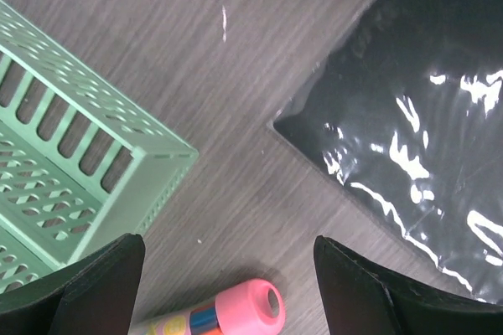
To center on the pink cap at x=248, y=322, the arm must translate right.
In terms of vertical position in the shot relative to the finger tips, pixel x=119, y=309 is further down.
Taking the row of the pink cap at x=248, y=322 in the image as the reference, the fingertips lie above it.
